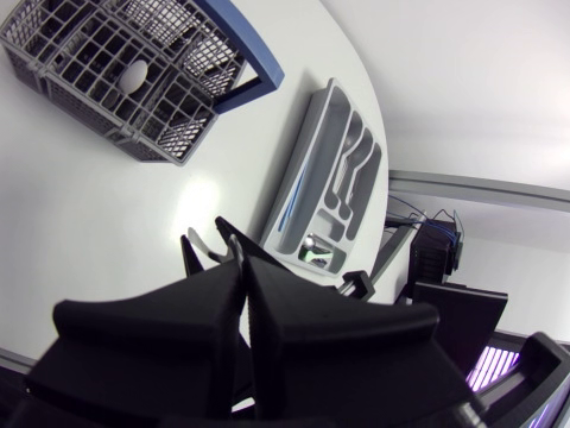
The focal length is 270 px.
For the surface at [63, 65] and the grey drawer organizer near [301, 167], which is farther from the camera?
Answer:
Farther: the grey drawer organizer near [301, 167]
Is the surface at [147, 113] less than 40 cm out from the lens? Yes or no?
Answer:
Yes
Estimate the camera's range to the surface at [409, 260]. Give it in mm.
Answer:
I'd estimate 1251 mm.
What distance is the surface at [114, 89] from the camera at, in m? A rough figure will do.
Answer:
Estimated at 0.17 m.
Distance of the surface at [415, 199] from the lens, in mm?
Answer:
Maybe 1416 mm.
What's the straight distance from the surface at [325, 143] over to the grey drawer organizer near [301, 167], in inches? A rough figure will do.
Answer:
That's roughly 5 in.
